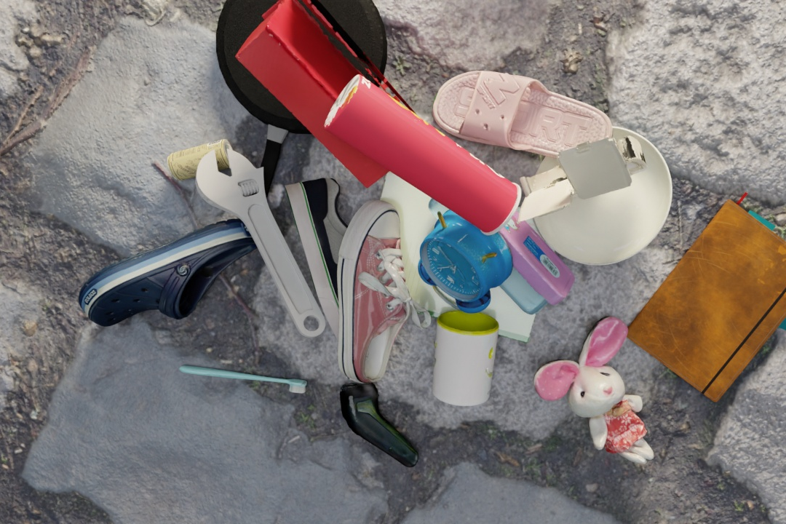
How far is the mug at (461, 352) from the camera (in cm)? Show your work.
Opposite edges: (468, 313), (460, 406)
Physical size across the view ~ 12.5 cm
Size in pixels = sqrt((468 - 460)**2 + (406 - 313)**2) = 93 px
Focal length ~ 670 px
Depth = focal length * physical size / size in pixels = 670 * 12.5 / 93 = 90.1 cm
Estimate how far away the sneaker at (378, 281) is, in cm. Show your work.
Opposite edges: (371, 200), (371, 383)
Physical size across the view ~ 23.6 cm
Size in pixels = 383 - 200 = 183 px
Depth = focal length * physical size / size in pixels = 670 * 23.6 / 183 = 86.4 cm
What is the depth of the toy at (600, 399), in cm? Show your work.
Opposite edges: (607, 316), (638, 464)
Physical size across the view ~ 20.5 cm
Size in pixels = sqrt((638 - 607)**2 + (464 - 316)**2) = 151 px
Depth = focal length * physical size / size in pixels = 670 * 20.5 / 151 = 91.0 cm
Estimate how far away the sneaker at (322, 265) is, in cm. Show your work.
Opposite edges: (291, 183), (335, 333)
Physical size across the view ~ 21.0 cm
Size in pixels = sqrt((335 - 291)**2 + (333 - 183)**2) = 156 px
Depth = focal length * physical size / size in pixels = 670 * 21.0 / 156 = 90.2 cm
